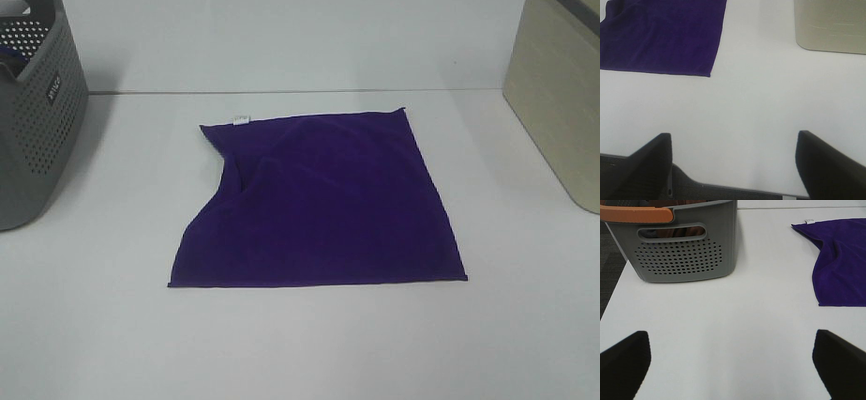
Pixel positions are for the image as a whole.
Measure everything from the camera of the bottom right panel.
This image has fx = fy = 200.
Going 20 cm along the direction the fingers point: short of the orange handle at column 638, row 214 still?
Yes.
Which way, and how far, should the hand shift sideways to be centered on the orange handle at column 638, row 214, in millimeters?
147 mm left.
